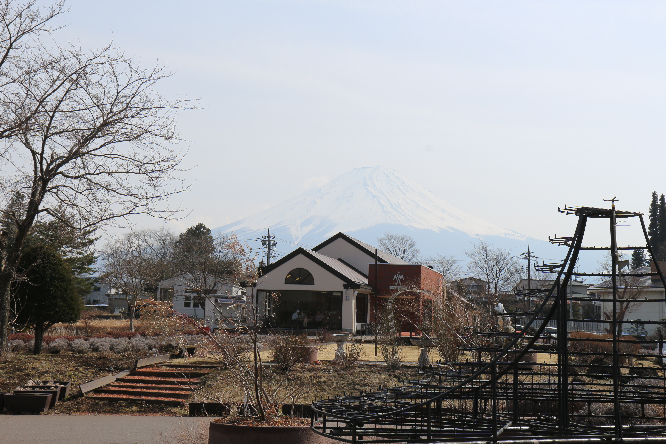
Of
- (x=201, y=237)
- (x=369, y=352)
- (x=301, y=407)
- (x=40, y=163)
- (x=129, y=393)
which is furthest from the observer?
(x=201, y=237)

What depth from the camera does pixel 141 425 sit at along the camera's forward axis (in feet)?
35.6

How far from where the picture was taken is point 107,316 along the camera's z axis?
189 ft

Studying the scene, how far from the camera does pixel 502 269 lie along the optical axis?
187ft

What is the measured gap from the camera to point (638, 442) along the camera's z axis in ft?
13.9

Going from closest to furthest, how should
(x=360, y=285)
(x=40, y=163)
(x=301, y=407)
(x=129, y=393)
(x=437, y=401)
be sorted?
(x=437, y=401)
(x=301, y=407)
(x=129, y=393)
(x=40, y=163)
(x=360, y=285)

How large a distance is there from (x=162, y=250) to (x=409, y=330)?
51584mm

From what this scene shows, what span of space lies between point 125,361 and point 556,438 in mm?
16187

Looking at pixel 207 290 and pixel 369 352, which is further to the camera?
pixel 207 290

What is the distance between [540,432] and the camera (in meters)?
5.41

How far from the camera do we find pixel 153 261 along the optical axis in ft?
209

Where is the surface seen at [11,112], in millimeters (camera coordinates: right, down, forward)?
(-8467, -2891, 14164)

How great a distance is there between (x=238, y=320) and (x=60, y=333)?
1858 centimetres

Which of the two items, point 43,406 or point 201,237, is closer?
point 43,406

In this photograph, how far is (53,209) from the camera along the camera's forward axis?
17156mm

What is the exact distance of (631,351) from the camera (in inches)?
685

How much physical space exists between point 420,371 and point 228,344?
7372 millimetres

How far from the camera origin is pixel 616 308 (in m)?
4.07

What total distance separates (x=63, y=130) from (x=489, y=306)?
13.9 metres

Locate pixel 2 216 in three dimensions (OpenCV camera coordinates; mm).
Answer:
(-10024, -158, 16312)

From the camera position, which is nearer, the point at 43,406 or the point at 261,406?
the point at 261,406

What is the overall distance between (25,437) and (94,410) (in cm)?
290

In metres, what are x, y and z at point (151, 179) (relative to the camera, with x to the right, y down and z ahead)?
(-5.80, -1.35, 17.22)
